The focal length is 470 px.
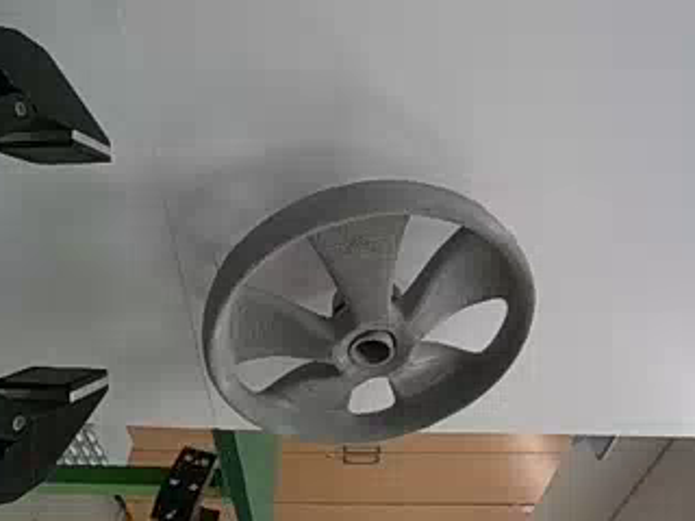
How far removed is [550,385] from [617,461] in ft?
5.745

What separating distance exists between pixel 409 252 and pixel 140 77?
0.292 meters

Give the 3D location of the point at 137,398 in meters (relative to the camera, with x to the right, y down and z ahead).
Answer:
(-0.285, 0.188, 0.613)

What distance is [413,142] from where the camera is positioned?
0.412 meters

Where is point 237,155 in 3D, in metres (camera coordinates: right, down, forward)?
(-0.098, -0.094, 0.413)

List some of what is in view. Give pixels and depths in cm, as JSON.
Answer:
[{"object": "white panel", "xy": [620, 218], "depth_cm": 46.6}, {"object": "gray spoked wheel", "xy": [270, 324], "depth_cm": 40.0}]

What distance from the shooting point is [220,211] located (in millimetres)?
446

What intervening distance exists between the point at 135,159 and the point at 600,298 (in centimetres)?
49.5

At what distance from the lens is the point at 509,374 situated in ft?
1.960

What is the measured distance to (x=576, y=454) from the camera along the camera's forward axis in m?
1.962

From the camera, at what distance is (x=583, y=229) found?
471 mm

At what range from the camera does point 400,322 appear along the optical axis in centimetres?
39.6

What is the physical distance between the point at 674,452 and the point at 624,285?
192.9cm

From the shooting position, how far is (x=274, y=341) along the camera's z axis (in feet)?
1.337

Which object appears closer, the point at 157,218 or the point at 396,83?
the point at 396,83

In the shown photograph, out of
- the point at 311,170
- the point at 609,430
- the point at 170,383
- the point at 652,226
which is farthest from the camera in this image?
the point at 609,430

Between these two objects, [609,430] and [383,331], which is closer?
[383,331]

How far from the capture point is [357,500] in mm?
1698
